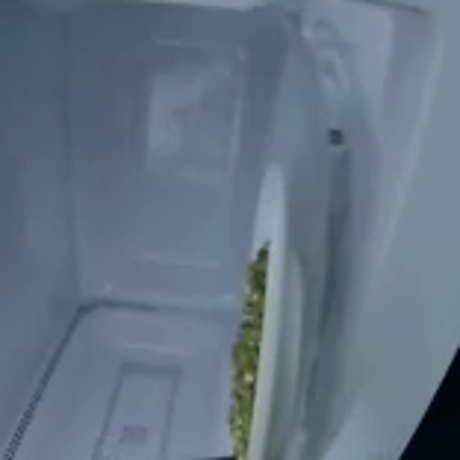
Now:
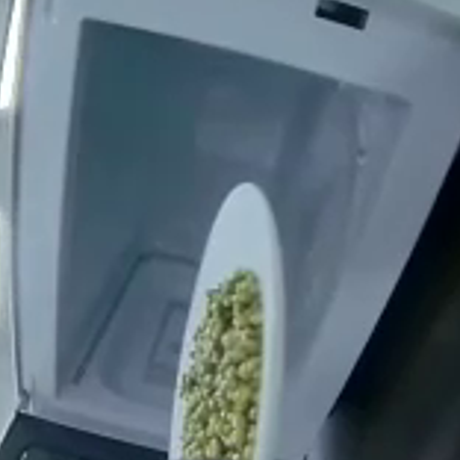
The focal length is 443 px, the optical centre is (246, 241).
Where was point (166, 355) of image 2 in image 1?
[116, 445]
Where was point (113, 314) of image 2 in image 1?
[40, 398]
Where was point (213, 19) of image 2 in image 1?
out of view
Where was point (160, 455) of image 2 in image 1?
out of view
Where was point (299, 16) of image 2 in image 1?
out of view
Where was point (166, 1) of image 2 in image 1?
out of view
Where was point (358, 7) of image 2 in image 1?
out of view
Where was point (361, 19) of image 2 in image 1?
out of view
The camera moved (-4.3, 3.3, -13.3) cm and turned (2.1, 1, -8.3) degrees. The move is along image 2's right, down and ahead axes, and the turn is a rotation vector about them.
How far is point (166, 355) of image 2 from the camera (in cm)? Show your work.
Same point in image 1: (116, 445)
Lens distortion: too large to triangulate
Estimated depth ≈ 44.2 cm
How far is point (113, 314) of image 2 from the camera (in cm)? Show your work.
Same point in image 1: (40, 398)
Lens distortion: too large to triangulate
Estimated depth ≈ 43.2 cm
